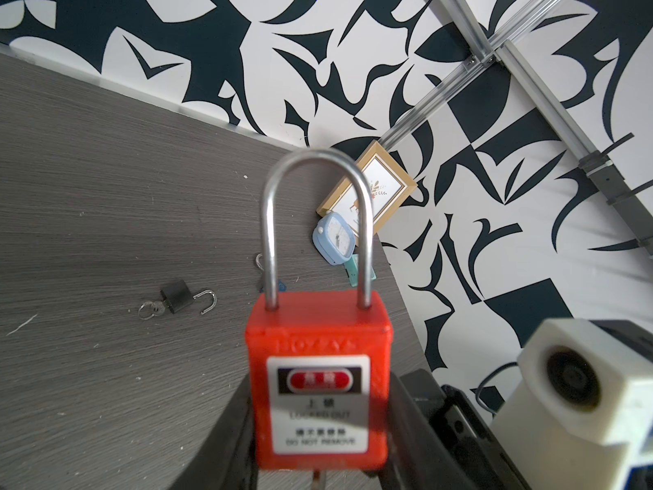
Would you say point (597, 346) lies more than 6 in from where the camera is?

No

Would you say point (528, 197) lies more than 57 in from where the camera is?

No

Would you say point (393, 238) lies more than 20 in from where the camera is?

Yes

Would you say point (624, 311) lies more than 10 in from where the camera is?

Yes

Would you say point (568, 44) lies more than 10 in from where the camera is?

Yes

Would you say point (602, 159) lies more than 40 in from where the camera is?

No

